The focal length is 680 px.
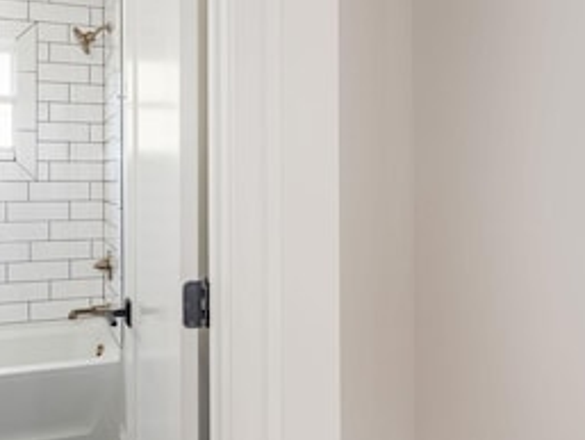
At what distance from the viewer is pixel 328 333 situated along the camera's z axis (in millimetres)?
1265

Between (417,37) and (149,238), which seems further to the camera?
(417,37)

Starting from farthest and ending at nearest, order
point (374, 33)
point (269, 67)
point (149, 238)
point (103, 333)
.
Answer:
point (103, 333)
point (374, 33)
point (149, 238)
point (269, 67)

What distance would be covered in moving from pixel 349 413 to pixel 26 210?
231 cm

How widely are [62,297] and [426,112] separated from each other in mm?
2478

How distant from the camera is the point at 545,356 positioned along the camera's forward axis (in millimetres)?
2001

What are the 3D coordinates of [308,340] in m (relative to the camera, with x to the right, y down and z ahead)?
(0.03, 0.22, 1.25)

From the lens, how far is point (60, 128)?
3.89m

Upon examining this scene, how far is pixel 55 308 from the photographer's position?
393 cm

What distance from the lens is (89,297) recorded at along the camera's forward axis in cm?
400

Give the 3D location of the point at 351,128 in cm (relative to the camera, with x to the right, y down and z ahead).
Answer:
(22, -34, 250)

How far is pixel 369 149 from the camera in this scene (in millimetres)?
2534

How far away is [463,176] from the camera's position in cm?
232

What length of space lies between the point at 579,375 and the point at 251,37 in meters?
1.33

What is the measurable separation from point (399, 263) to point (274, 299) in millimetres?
1445

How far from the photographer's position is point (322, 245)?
125 centimetres

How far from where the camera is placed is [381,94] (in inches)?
100

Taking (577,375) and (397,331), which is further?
(397,331)

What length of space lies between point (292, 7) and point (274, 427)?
751mm

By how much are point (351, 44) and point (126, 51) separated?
88 cm

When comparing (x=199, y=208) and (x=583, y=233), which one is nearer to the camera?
(x=199, y=208)

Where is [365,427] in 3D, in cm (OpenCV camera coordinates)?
(27, 77, 256)

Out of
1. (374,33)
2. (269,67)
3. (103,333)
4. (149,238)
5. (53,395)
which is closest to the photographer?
(269,67)
